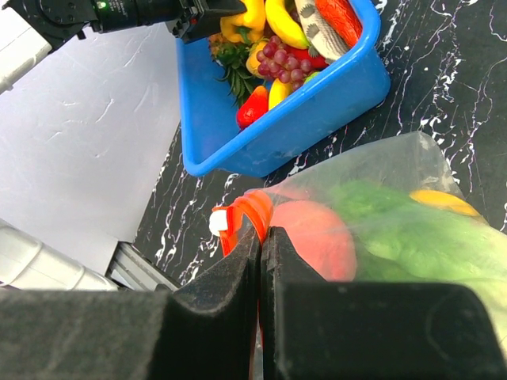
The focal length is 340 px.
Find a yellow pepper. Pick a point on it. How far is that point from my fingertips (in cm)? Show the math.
Where the fingertips would meet: at (263, 233), depth ≈ 14.9 cm
Yellow pepper: at (243, 25), depth ≈ 52.8 cm
Ahead = object depth - fingertip depth = 52.8 - 14.9 = 37.9 cm
Right of the fingertips ≈ -5.2 cm
Down from the fingertips ≈ -27.6 cm
Total distance = √(ahead² + right² + down²) = √(37.9² + (-5.2)² + (-27.6)²) = 47.2 cm
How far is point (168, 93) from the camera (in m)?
0.79
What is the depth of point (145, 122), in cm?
76.6
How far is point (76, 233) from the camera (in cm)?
72.0
